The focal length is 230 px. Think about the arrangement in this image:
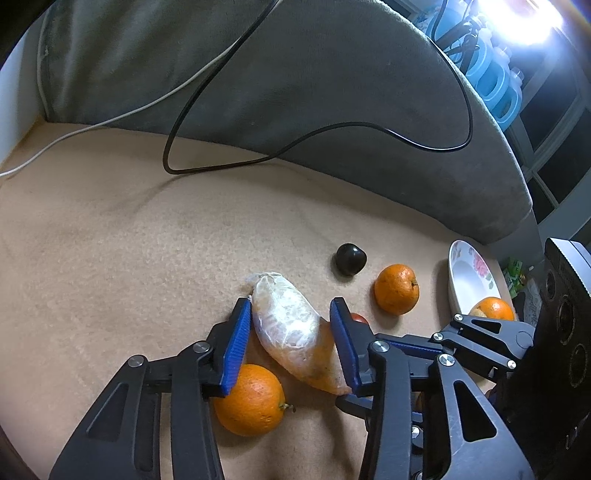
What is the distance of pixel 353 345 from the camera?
0.081m

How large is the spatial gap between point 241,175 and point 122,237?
0.354ft

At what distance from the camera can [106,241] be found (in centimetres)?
10.5

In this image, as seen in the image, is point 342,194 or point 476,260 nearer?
point 342,194

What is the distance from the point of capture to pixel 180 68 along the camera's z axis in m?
0.127

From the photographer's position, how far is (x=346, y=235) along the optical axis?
0.651 ft

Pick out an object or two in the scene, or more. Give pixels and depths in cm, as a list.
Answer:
- dark plum (351, 259): 16.4 cm
- floral dish (465, 277): 25.7 cm
- tangerine (397, 289): 15.4 cm
- tan mat (111, 240): 10.7 cm
- peeled pomelo segment (296, 329): 10.9 cm
- large orange (251, 399): 7.8 cm

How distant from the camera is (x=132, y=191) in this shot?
130 mm

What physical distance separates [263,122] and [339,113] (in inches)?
2.78

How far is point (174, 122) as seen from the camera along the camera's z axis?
17.0cm

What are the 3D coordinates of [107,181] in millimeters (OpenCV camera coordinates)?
(-136, -47, 122)

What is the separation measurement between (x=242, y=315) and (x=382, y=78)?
0.211 m

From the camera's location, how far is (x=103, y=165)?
12.6cm

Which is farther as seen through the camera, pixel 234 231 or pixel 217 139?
pixel 217 139

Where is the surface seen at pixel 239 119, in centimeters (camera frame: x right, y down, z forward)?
(-4.7, -11.4, 18.0)

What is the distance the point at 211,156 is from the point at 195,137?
33mm

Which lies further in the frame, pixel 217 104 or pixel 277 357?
pixel 217 104

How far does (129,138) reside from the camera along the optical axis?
151mm
